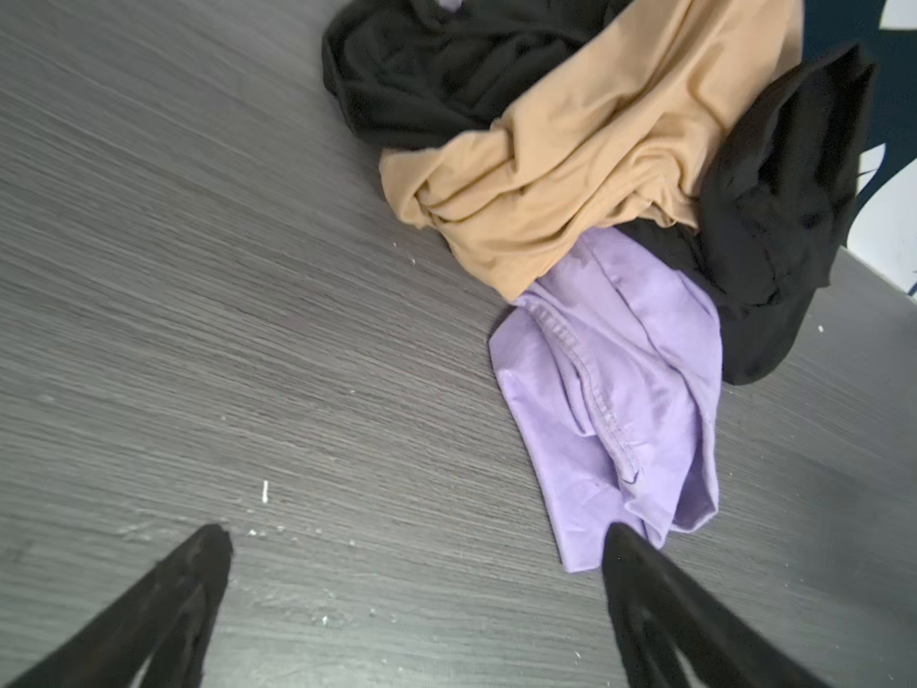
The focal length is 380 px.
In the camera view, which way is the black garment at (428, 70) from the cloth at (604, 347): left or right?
Left.
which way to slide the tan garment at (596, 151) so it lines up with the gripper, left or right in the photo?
Left.
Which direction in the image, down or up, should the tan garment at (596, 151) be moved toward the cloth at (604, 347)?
Down.
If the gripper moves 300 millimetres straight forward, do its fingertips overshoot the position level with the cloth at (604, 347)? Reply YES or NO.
YES.
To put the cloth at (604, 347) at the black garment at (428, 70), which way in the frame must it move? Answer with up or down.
Up.
